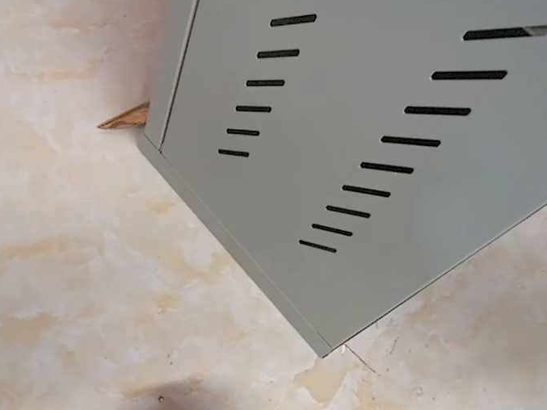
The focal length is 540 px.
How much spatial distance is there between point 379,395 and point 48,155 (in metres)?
0.298

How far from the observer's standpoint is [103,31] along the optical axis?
47.2cm

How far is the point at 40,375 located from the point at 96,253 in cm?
8.9

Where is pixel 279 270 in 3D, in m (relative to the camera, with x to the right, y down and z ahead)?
(0.002, 0.044, 0.379)

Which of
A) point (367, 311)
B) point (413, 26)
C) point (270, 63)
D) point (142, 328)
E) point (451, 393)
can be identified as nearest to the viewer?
point (413, 26)

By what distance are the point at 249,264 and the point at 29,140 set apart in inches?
7.40

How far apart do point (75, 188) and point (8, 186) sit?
47 millimetres

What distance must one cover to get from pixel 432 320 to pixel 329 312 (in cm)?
12.5

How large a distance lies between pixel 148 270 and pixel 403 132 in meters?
0.207

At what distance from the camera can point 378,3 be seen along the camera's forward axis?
9.35 inches

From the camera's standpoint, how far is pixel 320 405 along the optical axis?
38.0 centimetres

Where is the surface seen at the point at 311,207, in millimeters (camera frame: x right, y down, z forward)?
(20, 3, 324)

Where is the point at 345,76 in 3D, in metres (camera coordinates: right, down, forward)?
(0.031, -0.054, 0.264)

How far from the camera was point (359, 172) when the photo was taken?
287 mm

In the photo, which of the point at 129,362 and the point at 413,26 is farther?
the point at 129,362

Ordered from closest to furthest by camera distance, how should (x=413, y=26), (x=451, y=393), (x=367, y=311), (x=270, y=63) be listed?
(x=413, y=26)
(x=270, y=63)
(x=367, y=311)
(x=451, y=393)

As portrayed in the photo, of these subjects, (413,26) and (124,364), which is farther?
(124,364)

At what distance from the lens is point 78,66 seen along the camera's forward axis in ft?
1.462

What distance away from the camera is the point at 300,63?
0.917 feet

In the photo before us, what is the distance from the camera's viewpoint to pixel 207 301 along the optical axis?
38.8 cm

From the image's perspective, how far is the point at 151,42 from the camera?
485 millimetres

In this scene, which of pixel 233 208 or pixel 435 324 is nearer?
pixel 233 208

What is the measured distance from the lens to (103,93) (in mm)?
442
